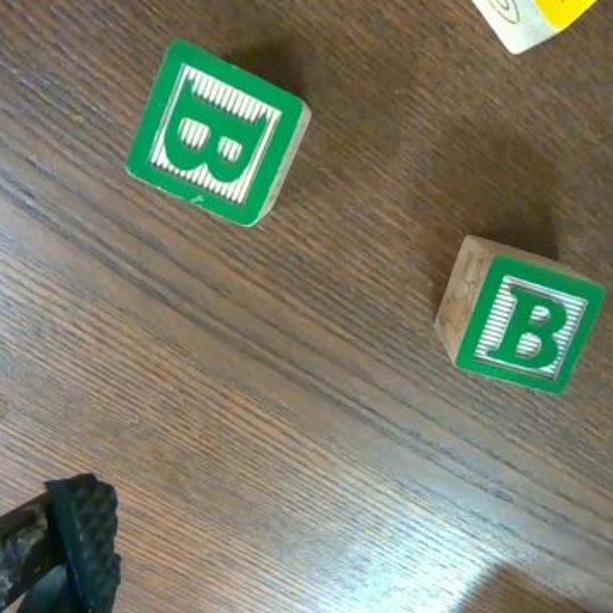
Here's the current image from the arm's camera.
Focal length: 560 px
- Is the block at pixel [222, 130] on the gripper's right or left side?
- left
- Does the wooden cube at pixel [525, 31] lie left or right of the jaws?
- right
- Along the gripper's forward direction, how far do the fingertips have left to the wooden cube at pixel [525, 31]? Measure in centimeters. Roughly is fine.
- 7 centimeters
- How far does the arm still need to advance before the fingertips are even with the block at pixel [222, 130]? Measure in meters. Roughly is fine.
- 0.05 meters
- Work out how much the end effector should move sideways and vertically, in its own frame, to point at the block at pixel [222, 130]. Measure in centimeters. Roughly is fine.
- 3 centimeters to the left and 5 centimeters up
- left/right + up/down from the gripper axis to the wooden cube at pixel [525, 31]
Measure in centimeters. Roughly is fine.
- 3 centimeters to the right and 7 centimeters up
